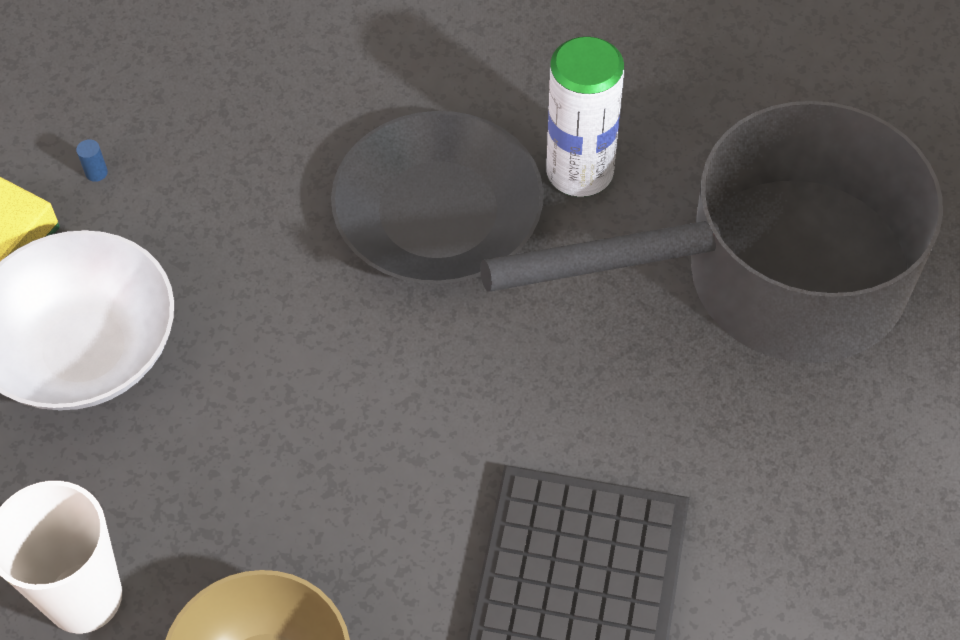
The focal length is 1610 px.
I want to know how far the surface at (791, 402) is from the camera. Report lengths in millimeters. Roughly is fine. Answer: 1162 millimetres from the camera.
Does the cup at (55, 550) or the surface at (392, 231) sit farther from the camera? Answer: That would be the surface at (392, 231).
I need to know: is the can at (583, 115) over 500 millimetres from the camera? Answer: yes
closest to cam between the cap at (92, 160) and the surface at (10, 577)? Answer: The surface at (10, 577).
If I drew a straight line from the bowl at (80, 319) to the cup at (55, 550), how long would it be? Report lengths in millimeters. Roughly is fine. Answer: Roughly 200 millimetres.
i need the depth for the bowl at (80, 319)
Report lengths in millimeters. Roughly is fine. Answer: The camera is 1201 millimetres from the bowl at (80, 319).
